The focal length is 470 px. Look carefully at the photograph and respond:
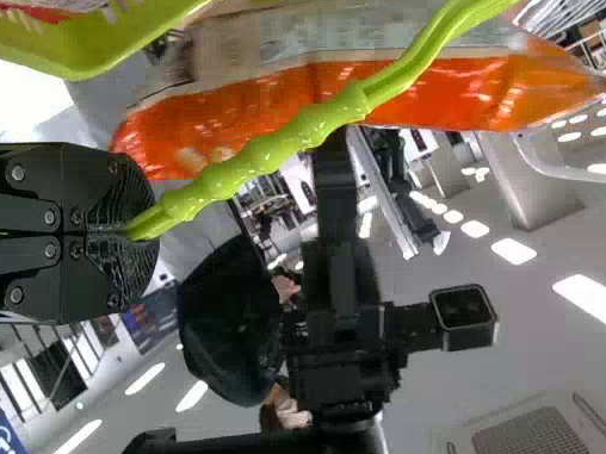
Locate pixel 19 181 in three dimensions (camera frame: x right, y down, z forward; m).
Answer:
(-0.081, -0.013, 0.136)

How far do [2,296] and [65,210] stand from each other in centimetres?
3.1

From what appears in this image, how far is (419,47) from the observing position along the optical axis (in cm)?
16.6

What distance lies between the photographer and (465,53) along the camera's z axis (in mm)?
217

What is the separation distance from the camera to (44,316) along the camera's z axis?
152mm

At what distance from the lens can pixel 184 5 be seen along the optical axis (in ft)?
1.226

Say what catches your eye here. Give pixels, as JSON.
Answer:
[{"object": "basket handle", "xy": [294, 135]}]

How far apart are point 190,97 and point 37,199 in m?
0.128

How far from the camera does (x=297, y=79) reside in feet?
0.768

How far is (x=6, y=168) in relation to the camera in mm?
133

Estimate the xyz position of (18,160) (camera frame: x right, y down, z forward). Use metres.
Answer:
(-0.081, -0.019, 0.136)

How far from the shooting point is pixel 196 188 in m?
0.177

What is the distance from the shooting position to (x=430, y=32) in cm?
16.5
